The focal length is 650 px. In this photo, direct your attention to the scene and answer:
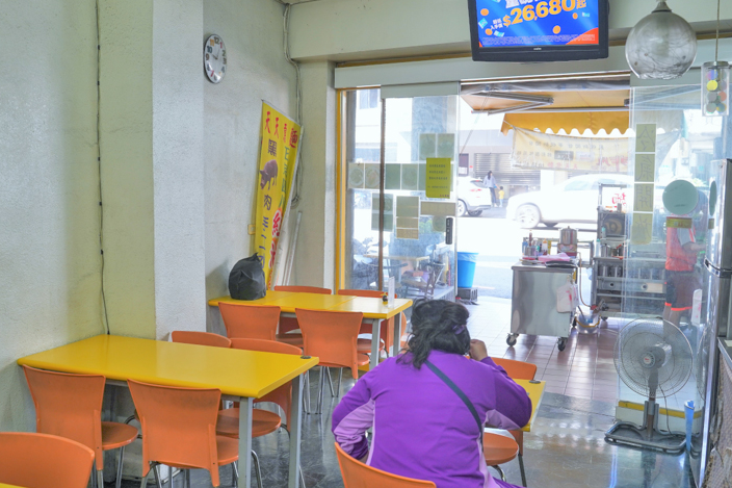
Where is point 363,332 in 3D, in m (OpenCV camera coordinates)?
(-0.02, 0.66, 4.80)

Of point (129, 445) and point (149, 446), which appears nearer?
point (149, 446)

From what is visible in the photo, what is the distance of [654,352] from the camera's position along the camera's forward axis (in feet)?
12.6

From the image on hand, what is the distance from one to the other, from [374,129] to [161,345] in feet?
10.6

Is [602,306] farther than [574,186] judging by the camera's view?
No

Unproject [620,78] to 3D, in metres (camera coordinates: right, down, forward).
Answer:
(2.03, -1.32, 5.13)

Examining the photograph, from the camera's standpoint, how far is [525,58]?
4.66 metres

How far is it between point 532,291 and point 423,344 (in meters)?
4.92

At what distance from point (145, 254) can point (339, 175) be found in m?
2.82

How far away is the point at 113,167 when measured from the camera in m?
3.74

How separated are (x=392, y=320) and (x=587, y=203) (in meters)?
10.3

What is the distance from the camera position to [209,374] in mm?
3009

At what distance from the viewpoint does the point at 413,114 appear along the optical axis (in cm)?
586

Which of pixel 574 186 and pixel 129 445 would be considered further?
pixel 574 186

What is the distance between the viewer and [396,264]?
615 centimetres

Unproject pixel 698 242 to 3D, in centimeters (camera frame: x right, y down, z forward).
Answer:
(224, -1, 430)

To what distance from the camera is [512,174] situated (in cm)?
1774

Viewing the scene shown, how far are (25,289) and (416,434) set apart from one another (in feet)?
7.66

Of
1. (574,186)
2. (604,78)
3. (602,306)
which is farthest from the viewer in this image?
(574,186)

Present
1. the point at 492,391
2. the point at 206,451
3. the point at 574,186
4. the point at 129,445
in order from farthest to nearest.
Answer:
the point at 574,186
the point at 129,445
the point at 206,451
the point at 492,391

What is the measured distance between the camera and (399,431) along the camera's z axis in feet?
6.68

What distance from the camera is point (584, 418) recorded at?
465 cm

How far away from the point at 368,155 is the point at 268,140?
3.25ft
